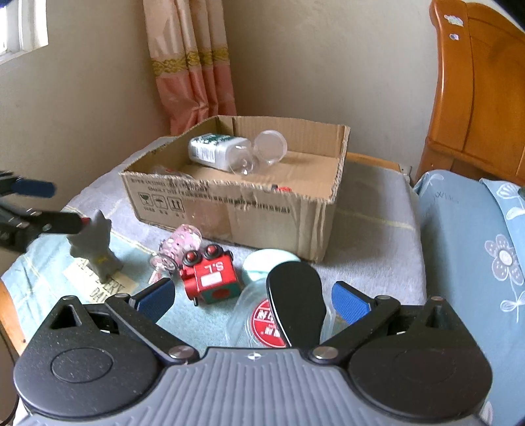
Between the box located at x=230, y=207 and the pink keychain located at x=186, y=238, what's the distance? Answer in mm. 56
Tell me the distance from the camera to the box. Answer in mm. 233
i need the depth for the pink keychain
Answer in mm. 242
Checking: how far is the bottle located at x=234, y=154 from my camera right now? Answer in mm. 349
